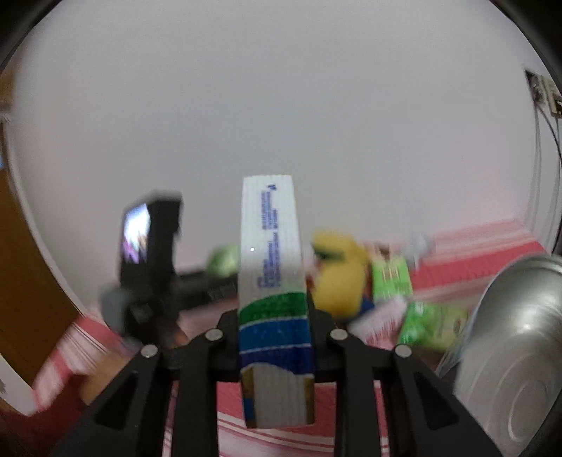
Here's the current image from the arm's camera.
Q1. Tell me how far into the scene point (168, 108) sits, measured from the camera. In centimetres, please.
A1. 29.5 centimeters.

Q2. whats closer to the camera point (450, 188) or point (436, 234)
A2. Point (450, 188).

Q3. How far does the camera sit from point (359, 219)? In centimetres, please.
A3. 32.0 centimeters.

